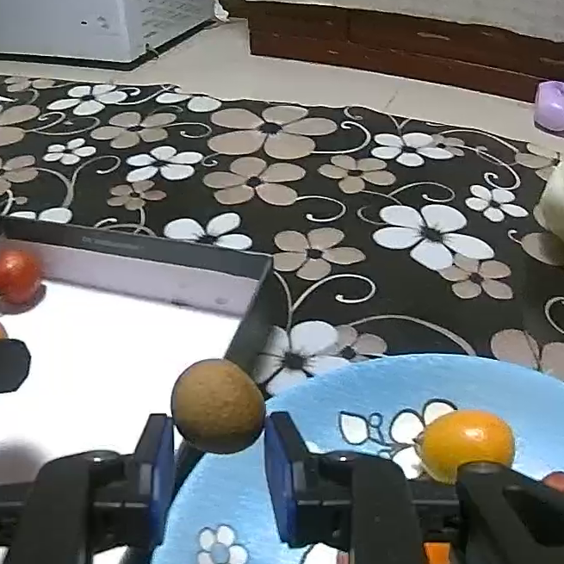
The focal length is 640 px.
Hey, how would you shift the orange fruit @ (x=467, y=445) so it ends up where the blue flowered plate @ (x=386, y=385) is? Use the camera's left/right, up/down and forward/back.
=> left: 24 millimeters, up: 19 millimeters, forward: 37 millimeters
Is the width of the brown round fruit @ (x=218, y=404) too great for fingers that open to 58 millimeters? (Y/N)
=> N
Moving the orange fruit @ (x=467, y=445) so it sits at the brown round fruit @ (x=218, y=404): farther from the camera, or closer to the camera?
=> closer
